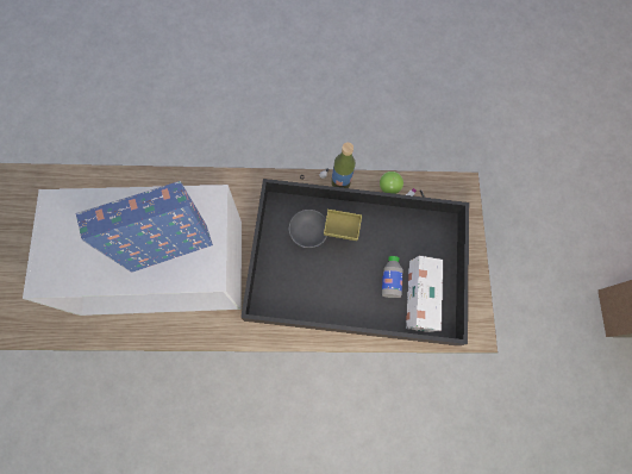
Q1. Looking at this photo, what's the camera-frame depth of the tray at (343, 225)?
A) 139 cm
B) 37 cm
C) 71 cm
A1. A

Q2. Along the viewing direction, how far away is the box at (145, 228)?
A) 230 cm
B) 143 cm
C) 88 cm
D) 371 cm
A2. C

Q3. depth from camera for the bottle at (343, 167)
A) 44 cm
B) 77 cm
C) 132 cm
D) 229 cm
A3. C

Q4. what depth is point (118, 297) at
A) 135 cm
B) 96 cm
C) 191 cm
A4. A

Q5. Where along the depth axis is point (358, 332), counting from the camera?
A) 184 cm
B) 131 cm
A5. B

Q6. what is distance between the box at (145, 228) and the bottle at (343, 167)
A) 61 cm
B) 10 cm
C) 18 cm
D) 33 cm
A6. A

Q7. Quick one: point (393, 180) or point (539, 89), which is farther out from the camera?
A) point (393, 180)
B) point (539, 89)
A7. B

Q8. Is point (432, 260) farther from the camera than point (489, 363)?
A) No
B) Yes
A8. A

